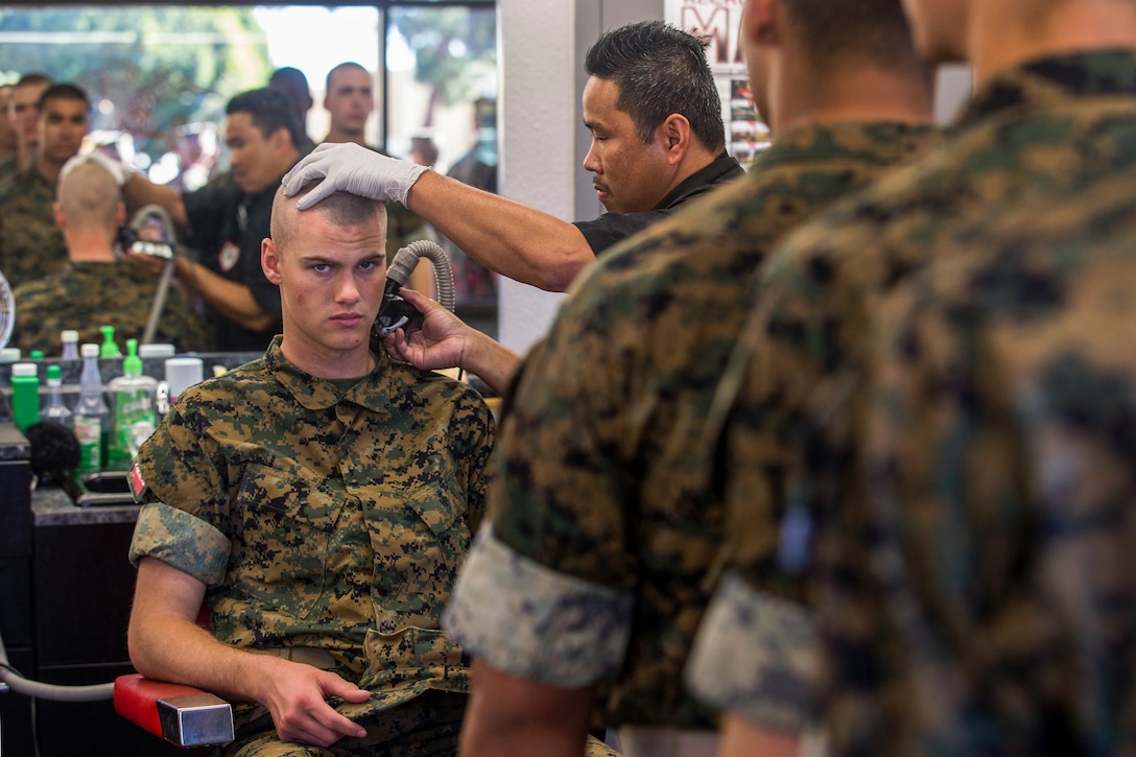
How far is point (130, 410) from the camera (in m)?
3.576
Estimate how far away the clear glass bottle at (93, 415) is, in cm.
356.1
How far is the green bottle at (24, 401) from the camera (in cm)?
351.2
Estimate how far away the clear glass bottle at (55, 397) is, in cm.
355.3
